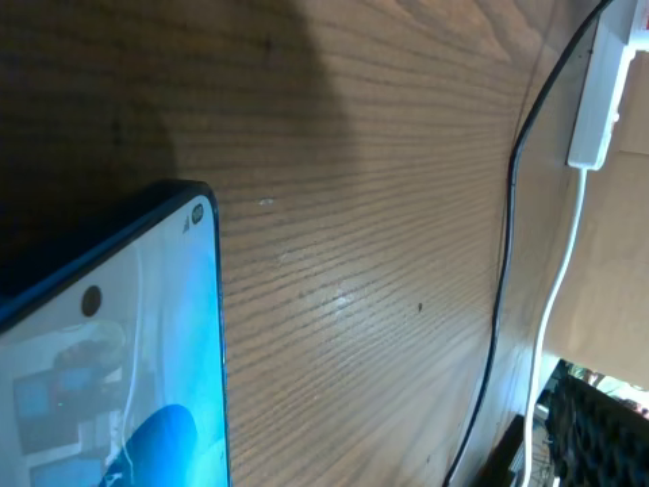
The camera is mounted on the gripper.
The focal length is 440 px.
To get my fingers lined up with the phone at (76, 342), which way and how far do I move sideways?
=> 3.5 cm left
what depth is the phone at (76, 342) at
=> 5.4 cm
